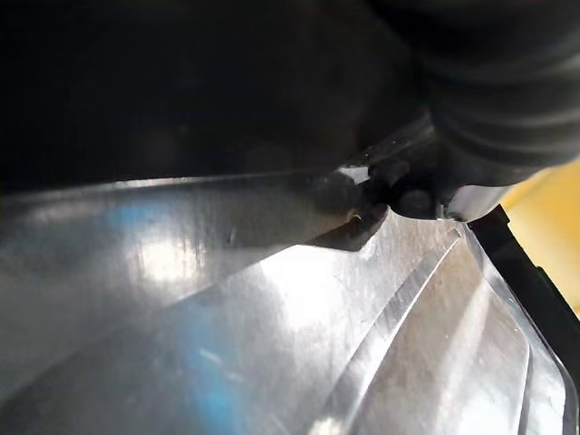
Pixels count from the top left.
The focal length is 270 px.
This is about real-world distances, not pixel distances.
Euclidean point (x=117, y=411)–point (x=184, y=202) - 0.05m
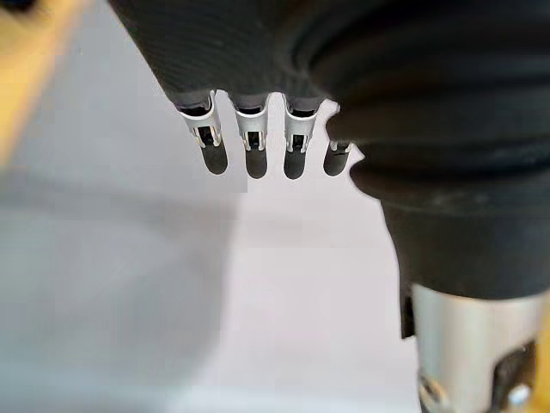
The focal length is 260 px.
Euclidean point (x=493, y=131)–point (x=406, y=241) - 0.03m
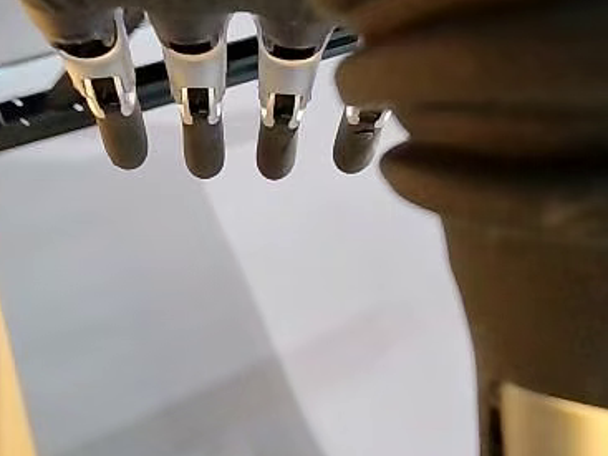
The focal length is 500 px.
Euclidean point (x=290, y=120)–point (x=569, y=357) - 0.13m
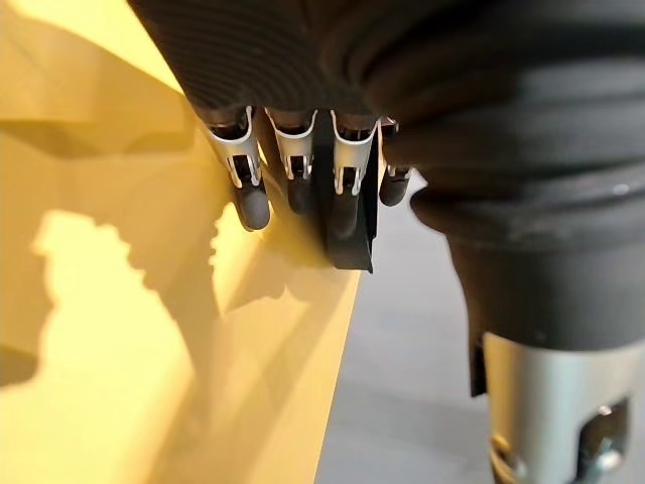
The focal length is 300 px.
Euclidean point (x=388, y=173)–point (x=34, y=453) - 0.14m
